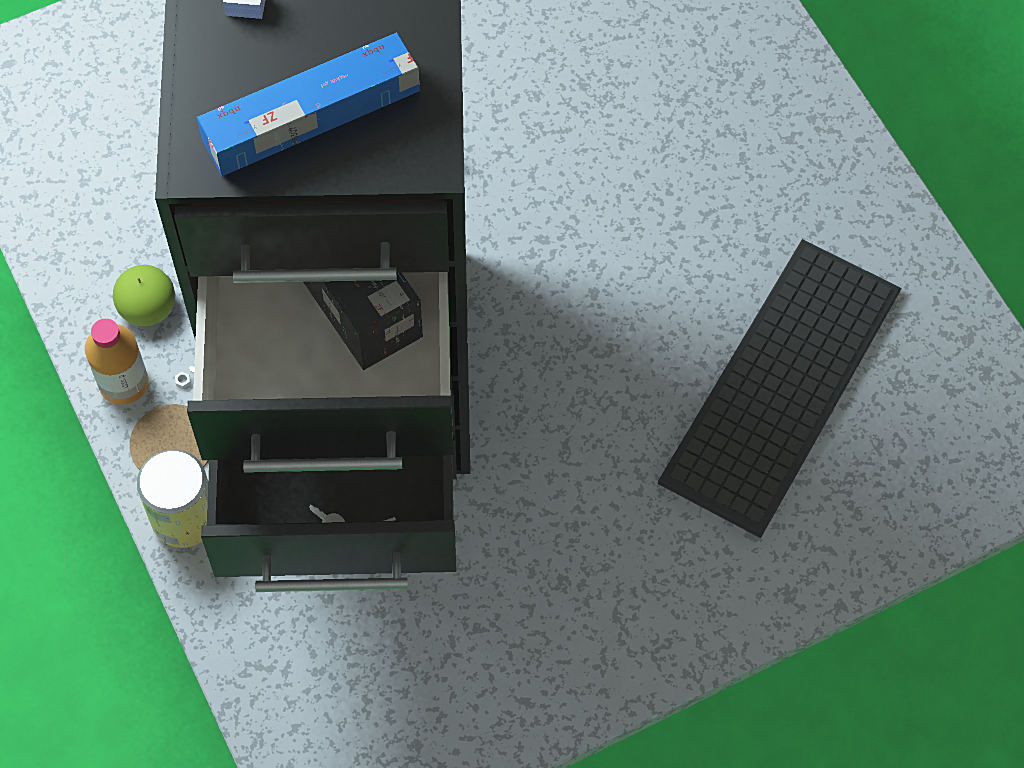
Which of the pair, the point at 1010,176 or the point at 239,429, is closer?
the point at 239,429

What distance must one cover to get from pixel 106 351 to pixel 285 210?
1.839 feet

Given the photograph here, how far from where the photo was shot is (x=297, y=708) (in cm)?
223.7

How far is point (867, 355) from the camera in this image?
242.4 centimetres

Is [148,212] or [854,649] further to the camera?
[854,649]

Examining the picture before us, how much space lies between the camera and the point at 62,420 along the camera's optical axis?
305.1cm

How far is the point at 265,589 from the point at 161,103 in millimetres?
463

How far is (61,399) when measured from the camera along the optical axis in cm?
306.6

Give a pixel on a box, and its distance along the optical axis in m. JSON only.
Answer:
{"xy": [309, 104], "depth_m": 1.791}

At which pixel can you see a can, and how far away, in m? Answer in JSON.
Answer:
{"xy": [174, 496], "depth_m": 2.221}

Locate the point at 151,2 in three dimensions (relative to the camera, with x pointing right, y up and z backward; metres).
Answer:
(-0.452, 0.478, -2.626)

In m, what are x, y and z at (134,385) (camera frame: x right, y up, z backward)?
(-0.425, -0.002, -2.360)

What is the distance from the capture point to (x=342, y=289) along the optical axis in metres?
1.940

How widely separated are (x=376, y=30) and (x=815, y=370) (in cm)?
76.5

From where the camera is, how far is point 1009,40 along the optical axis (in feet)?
11.001

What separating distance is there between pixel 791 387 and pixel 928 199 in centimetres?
31.6

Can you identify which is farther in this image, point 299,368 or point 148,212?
point 148,212

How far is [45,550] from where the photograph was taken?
9.725 feet

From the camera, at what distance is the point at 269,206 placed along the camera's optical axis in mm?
1805
